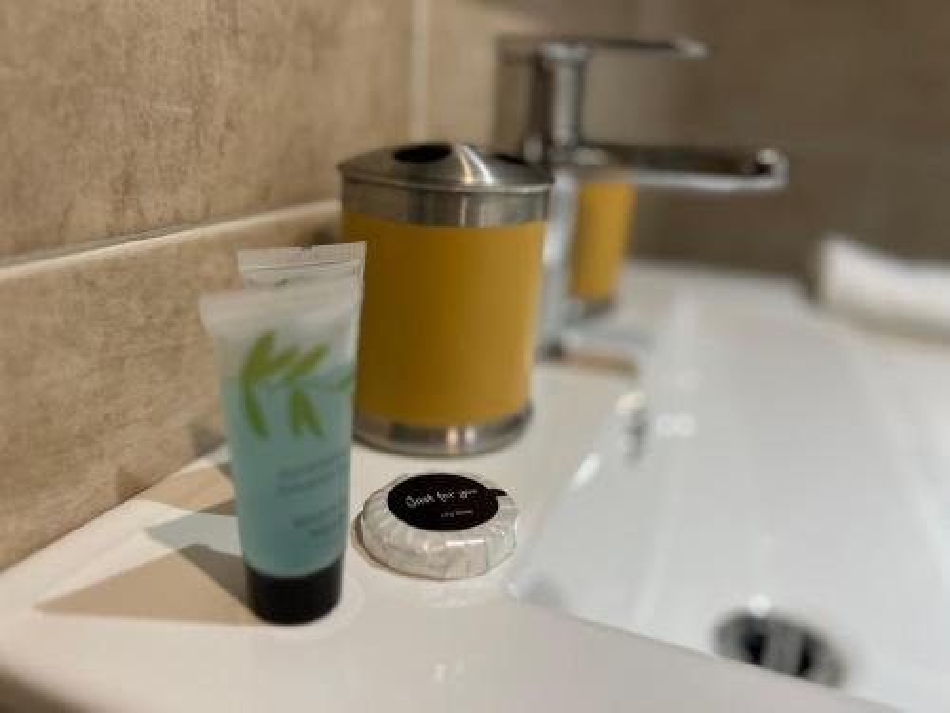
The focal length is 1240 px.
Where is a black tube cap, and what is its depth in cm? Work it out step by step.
Location: (295, 594)
Endpoints: (247, 599), (341, 588)
Apparent span = √((341 - 247)² + (599 - 588)²) = 95 px
Real span ≈ 2.9 cm
Depth = focal length · real span / apparent span = 1240 · 2.9 / 95 = 37.9 cm
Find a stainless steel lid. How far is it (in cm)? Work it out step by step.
Location: (445, 185)
Endpoints: (344, 179), (548, 192)
Apparent span = √((548 - 344)² + (192 - 179)²) = 204 px
Real span ≈ 7.5 cm
Depth = focal length · real span / apparent span = 1240 · 7.5 / 204 = 45.6 cm
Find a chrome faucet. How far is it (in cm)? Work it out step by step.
Location: (572, 154)
Endpoints: (500, 75), (778, 189)
Apparent span = √((778 - 500)² + (189 - 75)²) = 300 px
Real span ≈ 15.3 cm
Depth = focal length · real span / apparent span = 1240 · 15.3 / 300 = 63.2 cm
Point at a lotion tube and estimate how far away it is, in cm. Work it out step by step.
Location: (287, 436)
Endpoints: (284, 288), (295, 622)
Apparent span = √((295 - 284)² + (622 - 288)²) = 334 px
Real span ≈ 9.8 cm
Depth = focal length · real span / apparent span = 1240 · 9.8 / 334 = 36.4 cm
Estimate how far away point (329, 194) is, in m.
0.521
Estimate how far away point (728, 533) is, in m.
0.648
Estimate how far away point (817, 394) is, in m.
0.750
